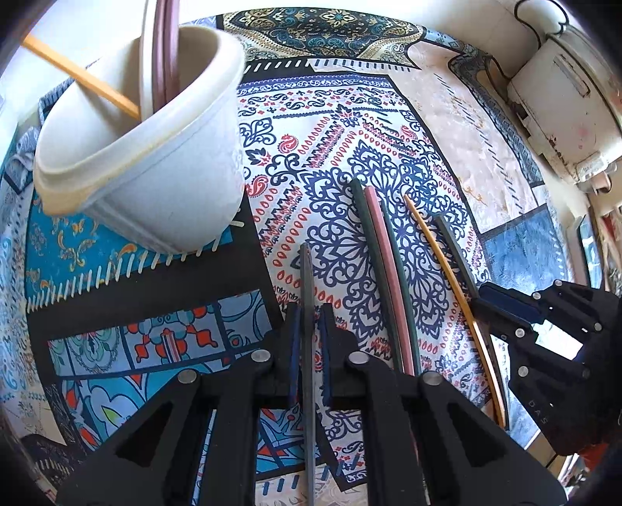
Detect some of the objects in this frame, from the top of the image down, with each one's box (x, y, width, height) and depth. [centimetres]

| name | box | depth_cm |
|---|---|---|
| dark green stick | [379, 199, 43, 177] | 13.5 |
| dark green stick | [433, 214, 77, 216] | 15.8 |

